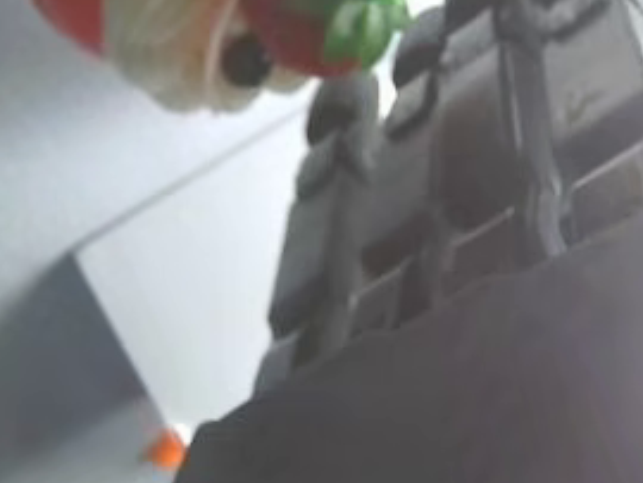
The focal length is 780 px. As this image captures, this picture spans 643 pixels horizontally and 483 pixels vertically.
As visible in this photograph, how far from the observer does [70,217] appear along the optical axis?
0.771ft

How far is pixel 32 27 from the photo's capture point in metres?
0.168

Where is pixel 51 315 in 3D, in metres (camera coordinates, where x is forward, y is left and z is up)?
(0.276, 0.094, -0.025)

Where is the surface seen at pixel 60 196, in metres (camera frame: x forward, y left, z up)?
(0.222, 0.073, 0.013)

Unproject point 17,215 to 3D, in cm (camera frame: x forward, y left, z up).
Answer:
(21.9, 8.4, 0.7)

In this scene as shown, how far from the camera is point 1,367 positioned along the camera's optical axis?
28.9 cm

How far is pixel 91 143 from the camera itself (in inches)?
8.33

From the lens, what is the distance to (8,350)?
28.0 cm

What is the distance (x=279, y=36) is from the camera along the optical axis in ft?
0.367

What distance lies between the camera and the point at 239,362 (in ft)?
0.758

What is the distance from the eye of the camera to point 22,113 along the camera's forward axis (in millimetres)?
188

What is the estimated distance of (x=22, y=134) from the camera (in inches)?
7.63

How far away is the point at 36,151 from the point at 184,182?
59 mm
